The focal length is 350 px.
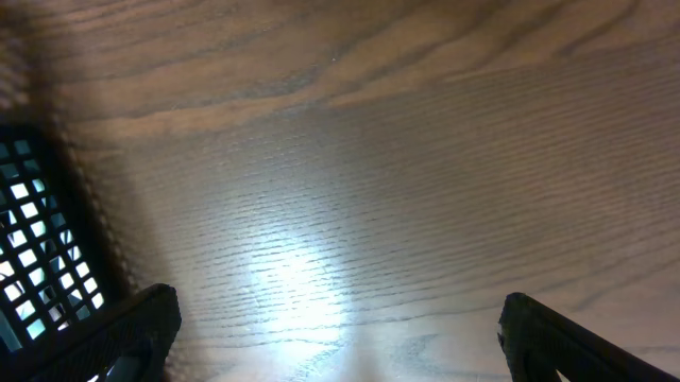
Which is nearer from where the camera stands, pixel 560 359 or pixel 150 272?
pixel 560 359

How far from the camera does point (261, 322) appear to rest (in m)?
0.264

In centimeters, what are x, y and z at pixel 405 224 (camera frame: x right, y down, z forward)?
(4.7, 2.4, 23.8)

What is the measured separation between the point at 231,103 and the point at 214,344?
0.617 feet

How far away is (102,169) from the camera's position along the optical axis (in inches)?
9.32

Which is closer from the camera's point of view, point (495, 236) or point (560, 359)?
point (560, 359)

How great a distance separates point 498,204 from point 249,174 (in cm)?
16.9

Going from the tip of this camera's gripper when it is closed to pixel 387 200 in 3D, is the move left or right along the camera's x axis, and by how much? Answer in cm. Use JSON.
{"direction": "right", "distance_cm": 3.4}

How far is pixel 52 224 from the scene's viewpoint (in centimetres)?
22.2

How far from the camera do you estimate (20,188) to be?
0.690 feet

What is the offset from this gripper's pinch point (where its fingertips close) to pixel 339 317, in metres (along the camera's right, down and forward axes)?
(0.002, 0.062, 0.166)

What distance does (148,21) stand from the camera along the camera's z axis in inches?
8.25

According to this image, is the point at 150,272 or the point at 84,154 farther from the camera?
the point at 150,272

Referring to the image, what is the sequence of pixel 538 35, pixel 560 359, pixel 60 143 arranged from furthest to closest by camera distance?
pixel 60 143 → pixel 538 35 → pixel 560 359

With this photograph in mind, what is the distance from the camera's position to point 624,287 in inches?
9.55

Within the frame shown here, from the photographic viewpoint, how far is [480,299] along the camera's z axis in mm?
251

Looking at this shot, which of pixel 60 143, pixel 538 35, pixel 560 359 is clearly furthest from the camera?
pixel 60 143

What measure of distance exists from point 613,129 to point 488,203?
88 millimetres

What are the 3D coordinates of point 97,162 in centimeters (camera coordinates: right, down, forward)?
(-16.5, -1.8, 23.6)

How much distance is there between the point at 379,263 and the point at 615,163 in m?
0.167

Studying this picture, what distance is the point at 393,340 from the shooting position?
264 mm

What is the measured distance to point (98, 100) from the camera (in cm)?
22.4

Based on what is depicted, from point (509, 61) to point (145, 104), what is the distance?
0.231m

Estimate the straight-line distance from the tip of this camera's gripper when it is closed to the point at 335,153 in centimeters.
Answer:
14.4

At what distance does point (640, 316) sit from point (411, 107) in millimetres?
228

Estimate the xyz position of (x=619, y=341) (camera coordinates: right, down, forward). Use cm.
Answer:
(21.1, 11.3, 25.5)

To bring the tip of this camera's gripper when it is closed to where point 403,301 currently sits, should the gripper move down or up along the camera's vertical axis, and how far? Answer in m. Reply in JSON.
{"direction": "down", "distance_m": 0.048}
